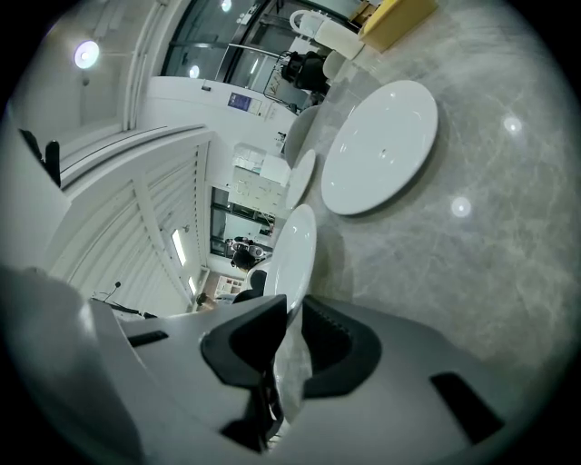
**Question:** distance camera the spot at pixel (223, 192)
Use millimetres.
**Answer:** 3640

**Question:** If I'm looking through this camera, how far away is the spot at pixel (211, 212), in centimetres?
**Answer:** 393.2

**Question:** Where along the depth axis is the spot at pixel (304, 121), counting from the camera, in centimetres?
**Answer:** 45.6

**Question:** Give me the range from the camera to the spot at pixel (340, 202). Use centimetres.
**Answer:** 13.0

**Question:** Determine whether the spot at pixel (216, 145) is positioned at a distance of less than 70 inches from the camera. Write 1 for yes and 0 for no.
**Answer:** 0

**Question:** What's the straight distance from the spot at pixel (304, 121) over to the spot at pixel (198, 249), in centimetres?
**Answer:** 532.0

